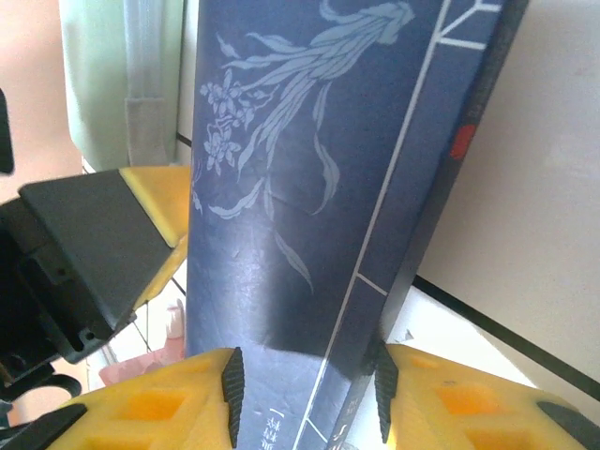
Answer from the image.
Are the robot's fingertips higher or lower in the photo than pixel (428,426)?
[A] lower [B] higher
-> [B]
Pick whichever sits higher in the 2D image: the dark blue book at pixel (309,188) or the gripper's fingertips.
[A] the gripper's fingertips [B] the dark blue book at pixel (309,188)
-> [B]
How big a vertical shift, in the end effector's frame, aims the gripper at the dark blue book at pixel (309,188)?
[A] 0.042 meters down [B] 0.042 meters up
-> [B]
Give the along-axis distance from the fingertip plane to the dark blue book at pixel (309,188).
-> 0.014 meters
